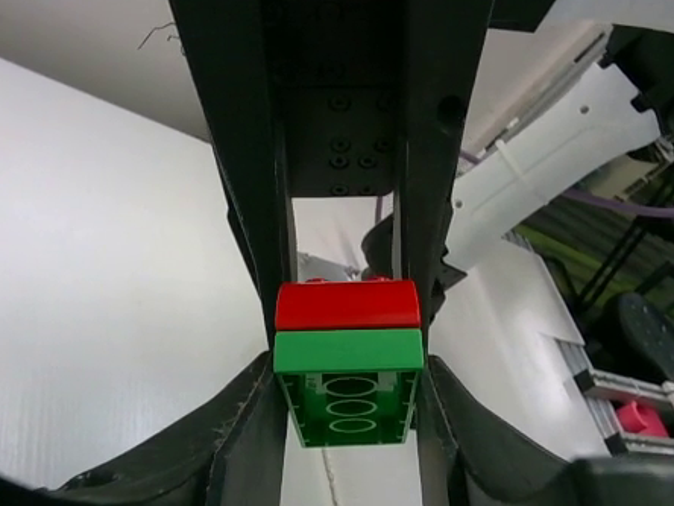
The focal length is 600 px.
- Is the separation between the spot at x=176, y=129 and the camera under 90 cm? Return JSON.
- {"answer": true}
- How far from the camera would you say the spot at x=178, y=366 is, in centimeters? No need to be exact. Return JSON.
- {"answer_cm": 48}
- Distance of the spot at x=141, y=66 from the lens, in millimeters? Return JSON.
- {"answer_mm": 669}
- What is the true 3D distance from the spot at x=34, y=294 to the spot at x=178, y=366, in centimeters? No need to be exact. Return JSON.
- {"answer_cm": 12}
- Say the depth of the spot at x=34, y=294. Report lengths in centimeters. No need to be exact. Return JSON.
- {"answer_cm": 45}
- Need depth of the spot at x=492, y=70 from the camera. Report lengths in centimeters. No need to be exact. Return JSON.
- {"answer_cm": 79}
